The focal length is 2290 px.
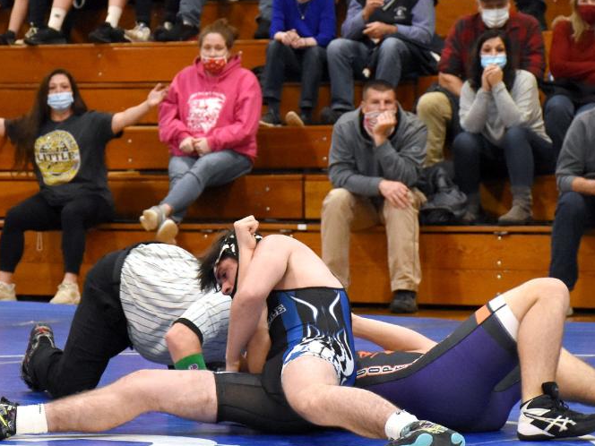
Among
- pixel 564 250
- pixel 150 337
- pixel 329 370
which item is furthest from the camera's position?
pixel 564 250

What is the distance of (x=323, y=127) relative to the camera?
16.6 meters

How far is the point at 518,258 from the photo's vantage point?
14837 millimetres

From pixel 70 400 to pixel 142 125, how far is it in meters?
11.3

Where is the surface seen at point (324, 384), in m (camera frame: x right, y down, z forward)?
(0.08, 0.48, 6.82)

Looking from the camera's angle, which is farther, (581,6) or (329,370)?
(581,6)

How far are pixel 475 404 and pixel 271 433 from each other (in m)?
0.70

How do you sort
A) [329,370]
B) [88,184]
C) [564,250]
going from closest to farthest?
1. [329,370]
2. [564,250]
3. [88,184]

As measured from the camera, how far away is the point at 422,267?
15271 mm

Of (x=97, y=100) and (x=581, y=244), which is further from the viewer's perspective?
(x=97, y=100)

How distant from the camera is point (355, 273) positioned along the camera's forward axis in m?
15.5

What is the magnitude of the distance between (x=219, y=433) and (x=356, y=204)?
25.3 ft

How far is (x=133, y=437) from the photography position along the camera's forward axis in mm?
7226

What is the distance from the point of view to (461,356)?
703 cm

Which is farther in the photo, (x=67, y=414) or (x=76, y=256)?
(x=76, y=256)

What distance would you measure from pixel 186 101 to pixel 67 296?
5.88 ft

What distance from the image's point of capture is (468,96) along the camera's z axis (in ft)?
50.5

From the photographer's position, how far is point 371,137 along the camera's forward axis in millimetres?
14945

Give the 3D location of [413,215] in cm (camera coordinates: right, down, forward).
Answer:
(75, -5, 1470)

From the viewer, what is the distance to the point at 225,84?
646 inches

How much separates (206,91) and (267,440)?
31.0 ft

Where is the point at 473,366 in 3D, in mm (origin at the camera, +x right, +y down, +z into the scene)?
(541, 442, 7034)

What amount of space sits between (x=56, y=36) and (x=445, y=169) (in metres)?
5.16
